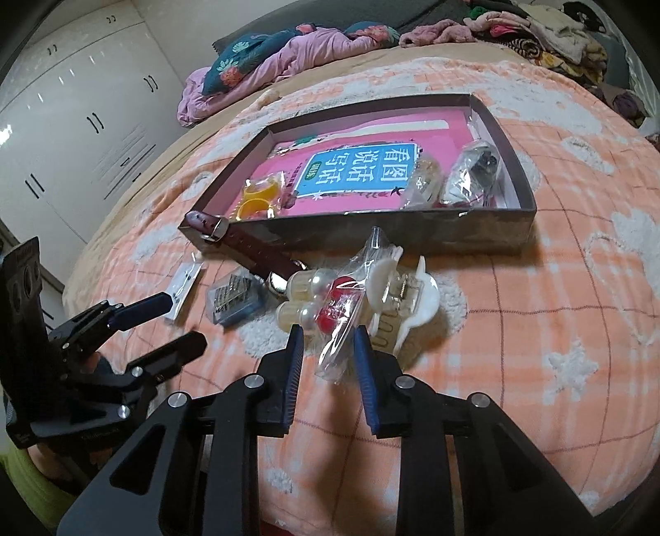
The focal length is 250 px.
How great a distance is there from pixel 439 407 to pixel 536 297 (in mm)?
111

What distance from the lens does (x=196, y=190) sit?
392 mm

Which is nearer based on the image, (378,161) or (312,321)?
(312,321)

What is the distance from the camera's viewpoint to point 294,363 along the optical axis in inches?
3.64

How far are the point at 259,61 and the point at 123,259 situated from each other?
1.412 meters

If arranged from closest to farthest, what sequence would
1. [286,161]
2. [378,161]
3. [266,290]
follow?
[266,290] → [378,161] → [286,161]

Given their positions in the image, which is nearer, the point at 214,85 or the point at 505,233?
the point at 505,233

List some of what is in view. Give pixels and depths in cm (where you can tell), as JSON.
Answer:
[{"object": "shallow dark box", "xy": [413, 229], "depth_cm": 14.7}, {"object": "wardrobe", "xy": [83, 124]}, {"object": "maroon-strapped watch", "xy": [252, 243], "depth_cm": 16.0}, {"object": "flat packet", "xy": [186, 285], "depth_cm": 22.3}, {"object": "white clip", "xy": [413, 297], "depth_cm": 12.2}]

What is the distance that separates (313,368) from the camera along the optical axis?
0.486ft

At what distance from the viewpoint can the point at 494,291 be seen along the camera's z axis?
13.2 centimetres

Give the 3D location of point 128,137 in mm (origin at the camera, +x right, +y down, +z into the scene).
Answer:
(-1848, -1241, 1553)

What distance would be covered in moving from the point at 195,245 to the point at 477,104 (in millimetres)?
361

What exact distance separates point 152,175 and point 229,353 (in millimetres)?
1094

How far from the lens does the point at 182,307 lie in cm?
22.1

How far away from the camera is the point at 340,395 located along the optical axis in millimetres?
133

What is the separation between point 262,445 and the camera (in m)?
0.129

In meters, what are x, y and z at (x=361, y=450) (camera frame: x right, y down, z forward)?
(0.018, 0.096, 0.111)

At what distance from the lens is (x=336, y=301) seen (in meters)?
0.130
